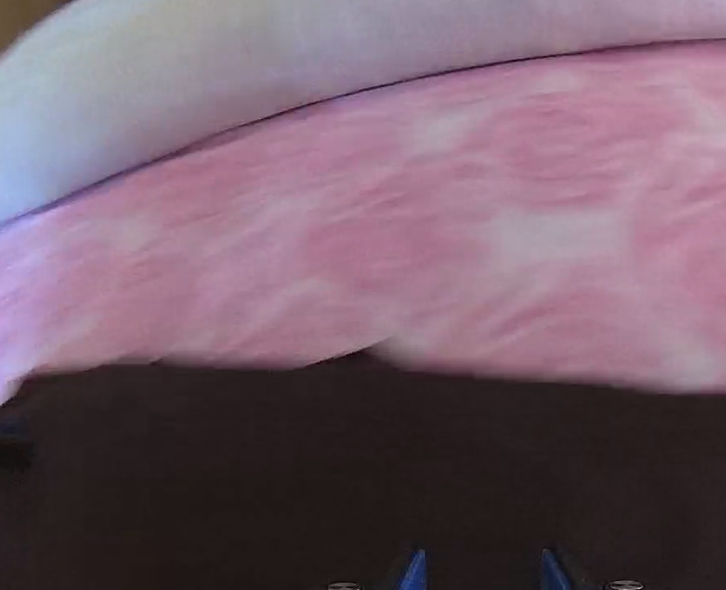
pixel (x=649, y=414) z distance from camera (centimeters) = 22.8
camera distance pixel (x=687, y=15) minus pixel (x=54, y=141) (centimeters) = -19.4
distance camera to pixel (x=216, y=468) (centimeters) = 29.4
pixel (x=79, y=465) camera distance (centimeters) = 33.9
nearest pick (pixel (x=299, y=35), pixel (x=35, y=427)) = pixel (x=35, y=427)
